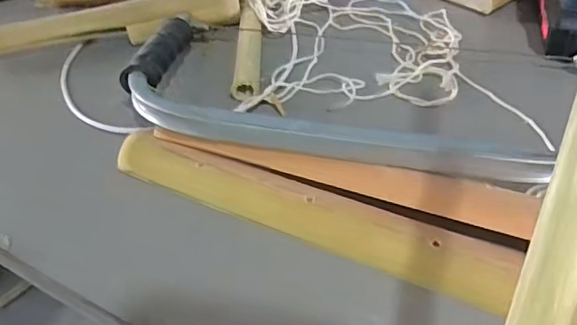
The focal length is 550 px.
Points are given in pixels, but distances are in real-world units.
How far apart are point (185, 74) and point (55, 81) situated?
10.6cm

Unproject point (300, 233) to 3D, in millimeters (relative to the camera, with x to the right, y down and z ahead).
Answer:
(6, 39, 303)

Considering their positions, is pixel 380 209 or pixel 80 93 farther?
pixel 80 93

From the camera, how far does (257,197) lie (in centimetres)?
31.9

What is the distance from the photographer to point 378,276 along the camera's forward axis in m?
0.280

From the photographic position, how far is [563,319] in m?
0.151

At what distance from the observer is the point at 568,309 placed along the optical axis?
0.152 m

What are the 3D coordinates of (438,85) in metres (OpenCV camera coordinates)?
(0.110, -0.056, 0.396)

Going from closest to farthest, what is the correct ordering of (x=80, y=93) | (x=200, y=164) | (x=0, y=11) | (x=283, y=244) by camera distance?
(x=283, y=244), (x=200, y=164), (x=80, y=93), (x=0, y=11)

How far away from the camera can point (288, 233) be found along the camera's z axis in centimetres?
30.5

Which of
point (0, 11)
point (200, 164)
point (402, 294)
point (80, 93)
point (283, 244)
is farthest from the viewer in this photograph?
point (0, 11)

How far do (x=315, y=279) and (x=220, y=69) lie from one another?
24.2 cm

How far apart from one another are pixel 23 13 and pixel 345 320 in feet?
1.562

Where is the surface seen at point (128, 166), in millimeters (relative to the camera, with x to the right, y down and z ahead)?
(-103, 2, 355)

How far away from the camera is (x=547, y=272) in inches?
6.05

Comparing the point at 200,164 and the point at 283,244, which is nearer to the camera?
the point at 283,244

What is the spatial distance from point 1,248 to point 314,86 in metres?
0.232

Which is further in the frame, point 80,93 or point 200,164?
point 80,93

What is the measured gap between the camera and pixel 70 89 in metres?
0.446

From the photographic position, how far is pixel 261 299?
283mm

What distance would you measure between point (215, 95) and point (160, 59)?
53 mm

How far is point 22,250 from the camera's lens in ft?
1.059

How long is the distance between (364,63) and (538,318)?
0.299m
